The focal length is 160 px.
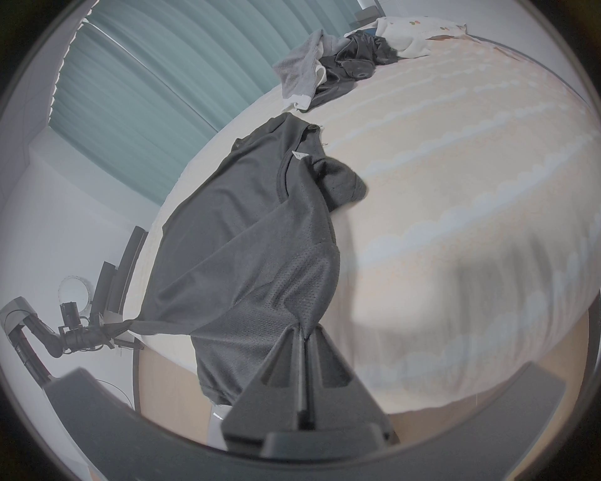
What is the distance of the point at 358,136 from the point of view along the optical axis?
0.168 meters

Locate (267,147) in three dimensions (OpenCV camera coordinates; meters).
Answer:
(-0.061, -0.178, 0.281)

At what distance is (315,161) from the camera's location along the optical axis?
16.5cm

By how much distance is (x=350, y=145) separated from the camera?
169 millimetres

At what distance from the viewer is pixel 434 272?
8.1cm

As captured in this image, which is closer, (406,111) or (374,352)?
(374,352)

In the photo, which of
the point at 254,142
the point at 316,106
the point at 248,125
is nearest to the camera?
the point at 316,106

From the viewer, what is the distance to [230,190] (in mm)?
267

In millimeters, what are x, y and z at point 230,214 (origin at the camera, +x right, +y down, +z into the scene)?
(-104, -39, 230)

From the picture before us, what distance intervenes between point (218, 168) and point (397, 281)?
422 mm

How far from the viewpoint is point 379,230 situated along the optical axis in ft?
0.367

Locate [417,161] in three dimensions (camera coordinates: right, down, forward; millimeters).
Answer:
(105, -70, 116)

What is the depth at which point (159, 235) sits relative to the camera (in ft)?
1.911

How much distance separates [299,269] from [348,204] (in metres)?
0.070

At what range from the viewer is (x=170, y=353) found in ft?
0.653

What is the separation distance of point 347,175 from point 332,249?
2.81 inches

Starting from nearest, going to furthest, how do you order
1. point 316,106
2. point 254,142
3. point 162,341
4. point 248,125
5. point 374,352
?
point 374,352, point 162,341, point 316,106, point 254,142, point 248,125

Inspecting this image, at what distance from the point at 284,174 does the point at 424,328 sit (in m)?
0.202

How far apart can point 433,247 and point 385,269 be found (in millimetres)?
36

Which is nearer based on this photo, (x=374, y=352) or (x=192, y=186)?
(x=374, y=352)

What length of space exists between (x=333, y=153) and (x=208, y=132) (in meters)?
1.818

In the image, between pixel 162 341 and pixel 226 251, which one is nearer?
pixel 226 251

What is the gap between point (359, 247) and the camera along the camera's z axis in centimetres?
11.5
